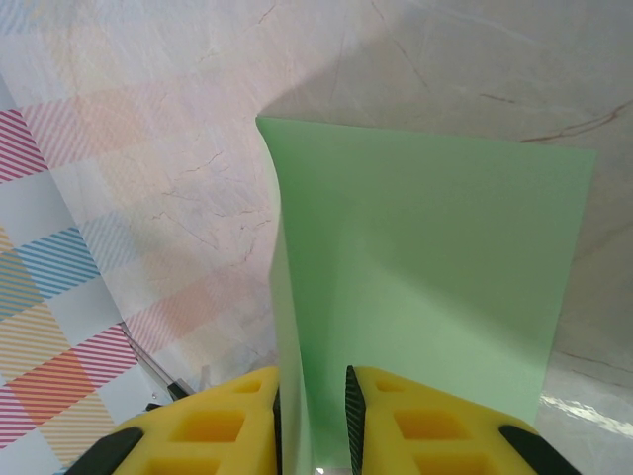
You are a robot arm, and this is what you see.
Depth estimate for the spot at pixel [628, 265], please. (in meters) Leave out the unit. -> 0.069
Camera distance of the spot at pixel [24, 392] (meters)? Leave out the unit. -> 0.565
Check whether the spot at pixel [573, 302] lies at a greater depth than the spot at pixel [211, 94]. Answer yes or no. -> No.
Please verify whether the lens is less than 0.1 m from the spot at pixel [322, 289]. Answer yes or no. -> No.
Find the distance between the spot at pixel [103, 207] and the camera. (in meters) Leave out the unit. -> 0.359
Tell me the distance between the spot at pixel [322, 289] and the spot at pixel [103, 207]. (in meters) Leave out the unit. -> 0.295
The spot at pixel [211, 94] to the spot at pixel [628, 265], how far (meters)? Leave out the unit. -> 0.135
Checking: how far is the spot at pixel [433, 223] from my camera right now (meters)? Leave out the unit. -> 0.096
